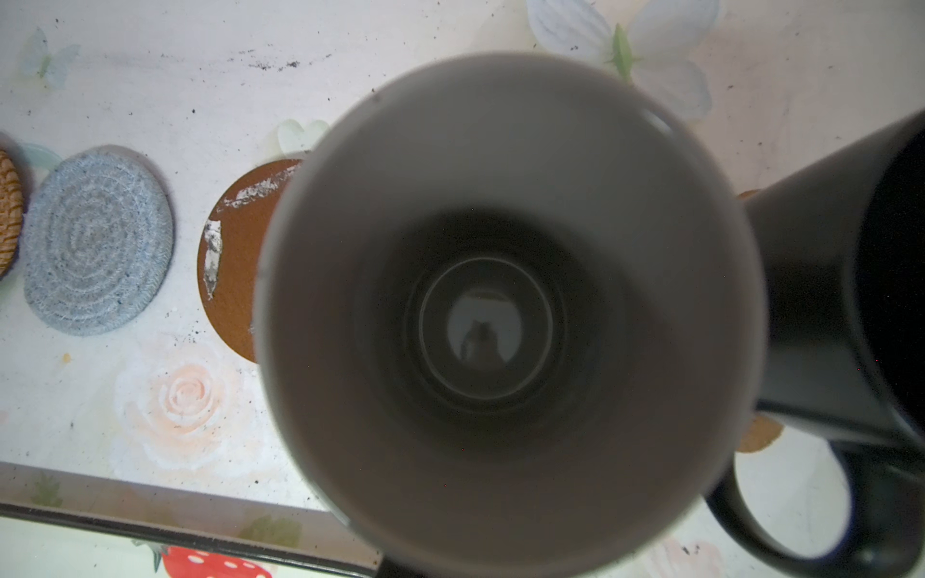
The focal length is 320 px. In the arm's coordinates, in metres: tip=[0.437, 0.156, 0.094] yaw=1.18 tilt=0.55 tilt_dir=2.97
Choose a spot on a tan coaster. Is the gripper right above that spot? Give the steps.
Tan coaster: at (239, 219)
Spot straight below the gripper: (470, 416)
Offset right in the picture: about -0.129 m
Offset up in the picture: about 0.104 m
Picture right, in the arm's axes = (cos(yaw), sin(yaw)) = (cos(1.18), sin(1.18)) = (0.381, 0.925)
Picture up, in the arm's axes = (-sin(yaw), cos(yaw)) = (-0.925, 0.381)
Move = offset right * picture right + offset up * picture up = -0.129 * (0.381, 0.925) + 0.104 * (-0.925, 0.381) = (-0.145, -0.080) m
Target = tip + move = (0.437, 0.156) + (-0.145, -0.080) = (0.292, 0.076) m
Distance to move = sqrt((-0.145)^2 + (-0.080)^2) = 0.166 m
Lined up (within 0.02 m)? 0.166 >= 0.02, so no
